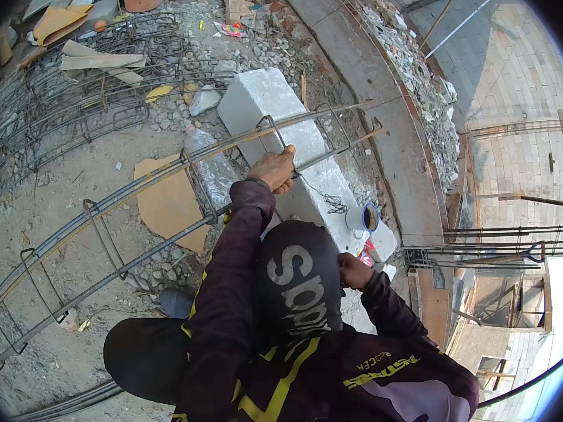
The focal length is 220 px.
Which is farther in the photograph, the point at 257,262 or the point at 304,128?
the point at 304,128

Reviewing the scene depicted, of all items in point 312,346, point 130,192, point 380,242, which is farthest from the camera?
point 380,242

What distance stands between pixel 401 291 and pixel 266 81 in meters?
1.212

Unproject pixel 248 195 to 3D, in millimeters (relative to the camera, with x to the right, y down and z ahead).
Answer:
(-46, -22, 303)

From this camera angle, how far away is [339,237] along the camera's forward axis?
1.902ft

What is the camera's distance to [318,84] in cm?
84.2

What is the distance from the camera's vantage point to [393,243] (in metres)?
0.948

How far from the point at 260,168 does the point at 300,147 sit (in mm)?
234

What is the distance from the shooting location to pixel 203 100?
55.5 centimetres

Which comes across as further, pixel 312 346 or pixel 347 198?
pixel 347 198

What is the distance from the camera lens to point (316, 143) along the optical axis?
0.567 m

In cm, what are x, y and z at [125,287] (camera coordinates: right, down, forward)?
(-42.7, 20.9, 45.1)

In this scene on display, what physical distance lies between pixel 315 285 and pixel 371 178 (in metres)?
0.838

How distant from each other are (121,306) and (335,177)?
709 mm

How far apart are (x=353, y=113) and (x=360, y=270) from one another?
2.539ft

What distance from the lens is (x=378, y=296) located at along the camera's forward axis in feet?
1.267

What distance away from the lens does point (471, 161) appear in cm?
309.1

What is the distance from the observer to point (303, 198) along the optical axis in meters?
0.564

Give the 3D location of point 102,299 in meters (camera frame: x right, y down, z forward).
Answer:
(-0.490, 0.240, 0.405)

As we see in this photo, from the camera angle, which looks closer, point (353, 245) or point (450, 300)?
point (353, 245)

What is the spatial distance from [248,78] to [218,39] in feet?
1.408

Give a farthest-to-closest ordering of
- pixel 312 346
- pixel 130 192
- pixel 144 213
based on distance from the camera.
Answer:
pixel 144 213
pixel 130 192
pixel 312 346

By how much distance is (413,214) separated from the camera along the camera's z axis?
36.81 inches
